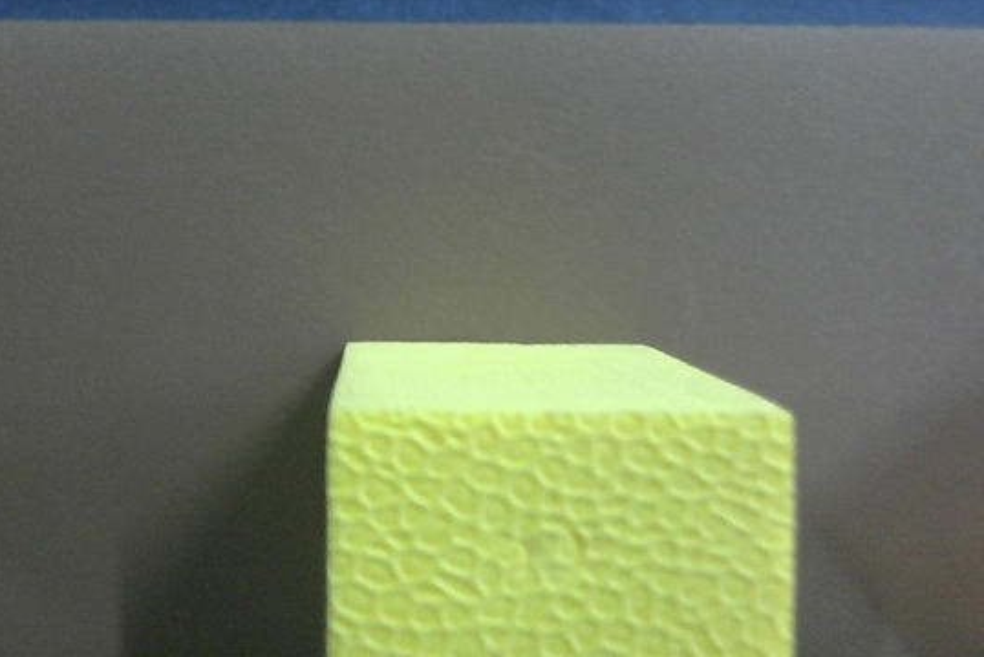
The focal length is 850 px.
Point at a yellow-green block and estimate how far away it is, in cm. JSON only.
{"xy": [538, 500], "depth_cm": 10.9}
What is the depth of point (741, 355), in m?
0.172
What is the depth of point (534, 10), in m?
0.172
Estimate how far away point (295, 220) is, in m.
0.170
